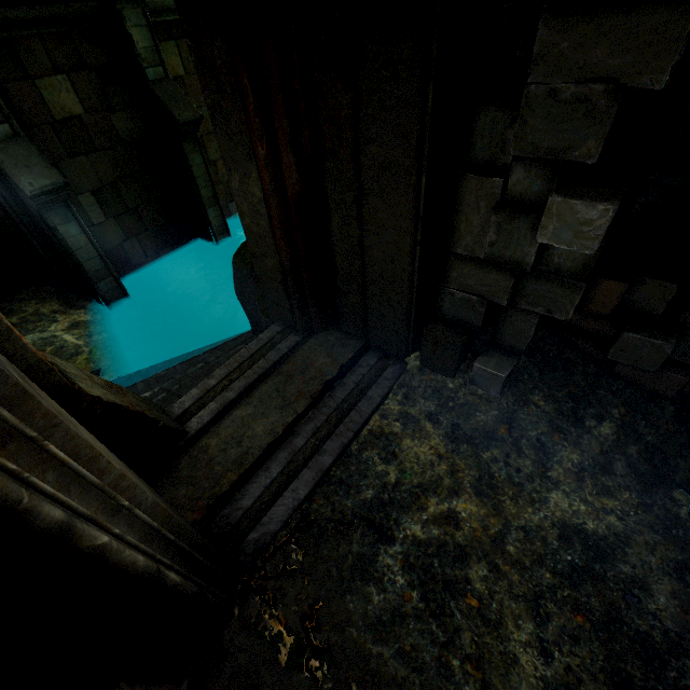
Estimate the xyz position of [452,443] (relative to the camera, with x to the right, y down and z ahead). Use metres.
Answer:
(0.98, 0.90, 3.16)

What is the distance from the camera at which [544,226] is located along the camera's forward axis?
7.12ft

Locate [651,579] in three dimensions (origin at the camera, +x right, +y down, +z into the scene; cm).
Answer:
(210, 160, 236)

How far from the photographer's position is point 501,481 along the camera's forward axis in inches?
113

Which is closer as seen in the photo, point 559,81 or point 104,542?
point 104,542

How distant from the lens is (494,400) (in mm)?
3293

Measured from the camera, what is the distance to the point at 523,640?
7.06 feet

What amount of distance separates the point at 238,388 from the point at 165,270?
7656mm

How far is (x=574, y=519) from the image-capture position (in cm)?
265

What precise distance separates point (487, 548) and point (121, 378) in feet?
21.8

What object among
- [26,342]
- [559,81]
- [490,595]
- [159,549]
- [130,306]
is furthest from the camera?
[130,306]

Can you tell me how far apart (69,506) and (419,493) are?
2393 mm

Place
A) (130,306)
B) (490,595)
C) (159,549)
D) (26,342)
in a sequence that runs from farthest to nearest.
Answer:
(130,306) > (490,595) > (26,342) > (159,549)

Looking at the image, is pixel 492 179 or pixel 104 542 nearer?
pixel 104 542

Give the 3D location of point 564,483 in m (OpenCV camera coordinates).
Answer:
(1.81, 1.14, 2.85)

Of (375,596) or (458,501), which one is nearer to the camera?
(375,596)

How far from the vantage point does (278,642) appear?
7.32ft

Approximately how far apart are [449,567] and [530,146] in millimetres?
2836

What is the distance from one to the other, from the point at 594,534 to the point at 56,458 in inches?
131

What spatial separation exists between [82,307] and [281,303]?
6.72 m

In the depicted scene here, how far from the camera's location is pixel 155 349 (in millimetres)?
7430

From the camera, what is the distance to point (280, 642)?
7.32 ft

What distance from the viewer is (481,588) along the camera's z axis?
7.74 ft
